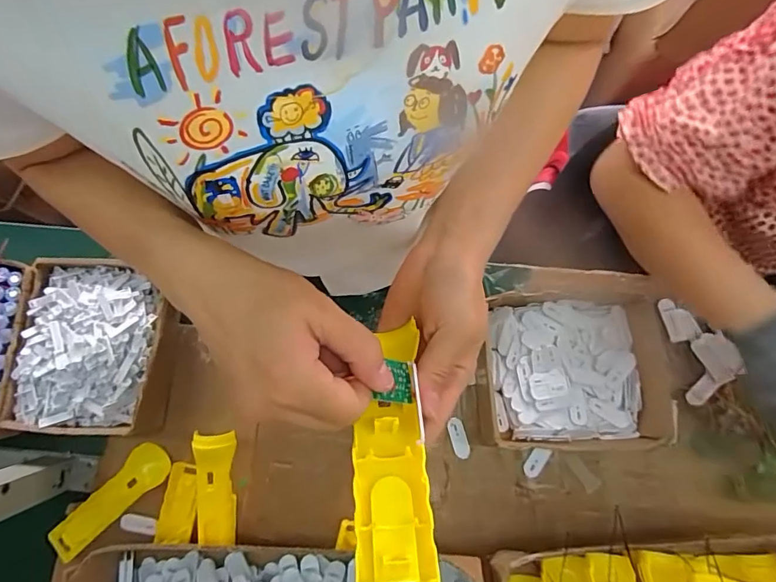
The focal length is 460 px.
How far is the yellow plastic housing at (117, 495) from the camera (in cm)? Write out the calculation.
Edges: (57, 557), (165, 450)
Actual span ≈ 18.8 cm
Apparent span = sqrt((165 - 57)^2 + (557 - 450)^2) = 152 px
Depth = focal length * actual span / apparent span = 460 * 18.8 / 152 = 56.9 cm
